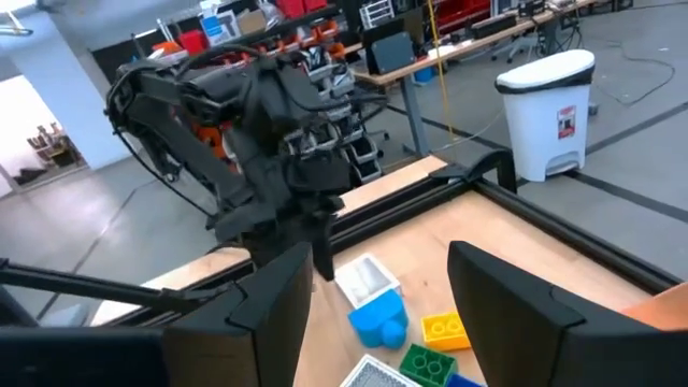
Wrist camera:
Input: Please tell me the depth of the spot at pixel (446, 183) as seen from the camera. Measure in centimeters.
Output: 62.2 cm
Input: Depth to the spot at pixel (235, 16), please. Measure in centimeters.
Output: 188.2 cm
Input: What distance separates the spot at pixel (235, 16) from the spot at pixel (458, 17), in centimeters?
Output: 327.4 cm
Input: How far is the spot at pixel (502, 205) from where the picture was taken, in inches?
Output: 21.1 in
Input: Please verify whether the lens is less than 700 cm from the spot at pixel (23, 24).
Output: yes
